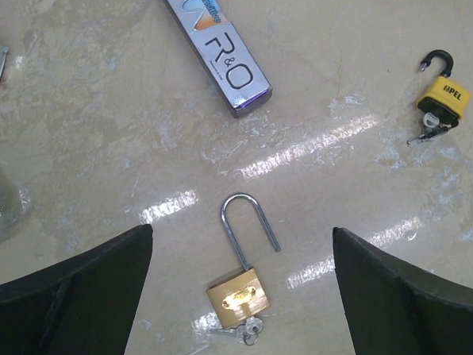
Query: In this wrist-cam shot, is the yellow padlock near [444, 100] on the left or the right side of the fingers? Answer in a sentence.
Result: For alignment with the yellow padlock near [444, 100], the direction of travel is right.
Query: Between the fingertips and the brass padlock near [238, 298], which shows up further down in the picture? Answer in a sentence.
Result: The brass padlock near [238, 298] is further down in the picture.
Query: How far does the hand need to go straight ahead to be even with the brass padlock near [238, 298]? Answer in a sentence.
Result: The along-axis distance from the fingertips to the brass padlock near [238, 298] works out to 1.8 inches.
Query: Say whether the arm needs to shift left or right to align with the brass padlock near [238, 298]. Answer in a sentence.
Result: The side of the gripper that the brass padlock near [238, 298] is on is the left.
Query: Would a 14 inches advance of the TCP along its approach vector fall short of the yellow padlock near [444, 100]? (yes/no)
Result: No.
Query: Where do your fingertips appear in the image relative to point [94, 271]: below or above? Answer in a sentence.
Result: The fingertips appear above point [94, 271] in the image.
